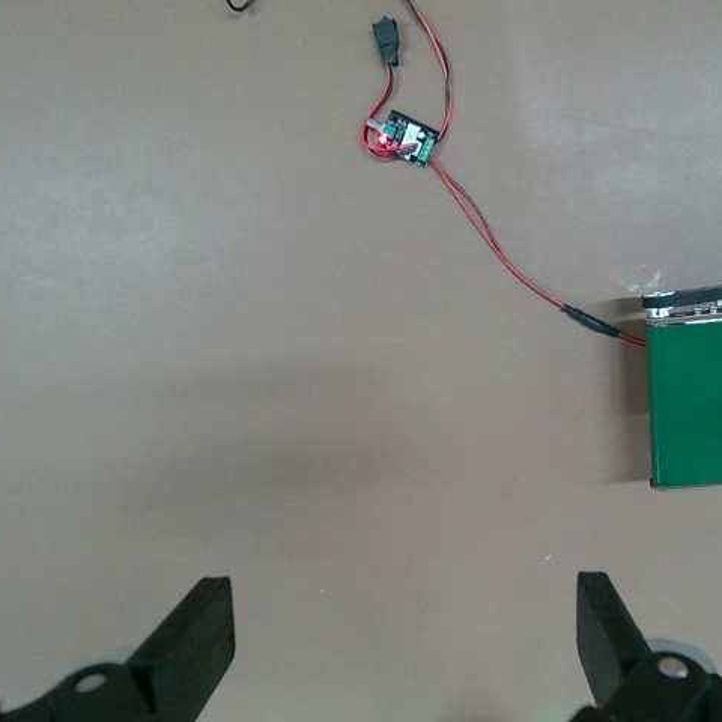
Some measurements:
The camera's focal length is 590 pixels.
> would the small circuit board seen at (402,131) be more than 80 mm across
No.
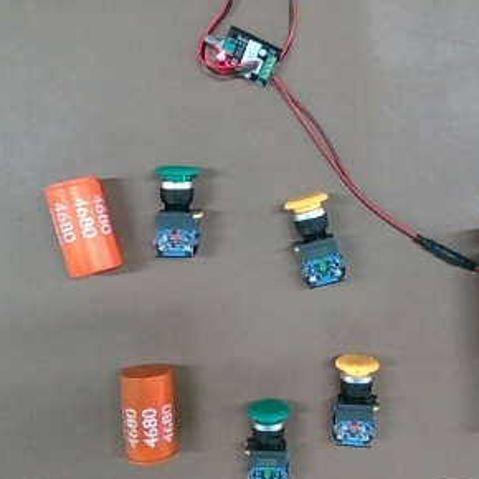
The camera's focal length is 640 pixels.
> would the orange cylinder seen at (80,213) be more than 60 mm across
No.
